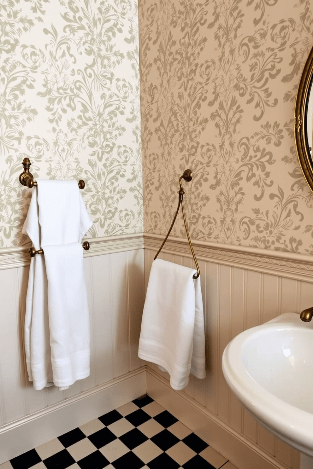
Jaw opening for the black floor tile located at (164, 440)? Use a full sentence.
The width across the black floor tile located at (164, 440) works out to 0.09 m.

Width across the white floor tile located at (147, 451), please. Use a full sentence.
Measured across, the white floor tile located at (147, 451) comes to 0.08 m.

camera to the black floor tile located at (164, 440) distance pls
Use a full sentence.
Relative to the camera, the black floor tile located at (164, 440) sits at a depth of 1.89 m.

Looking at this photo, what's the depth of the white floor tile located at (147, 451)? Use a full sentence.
Relative to the camera, the white floor tile located at (147, 451) sits at a depth of 1.83 m.

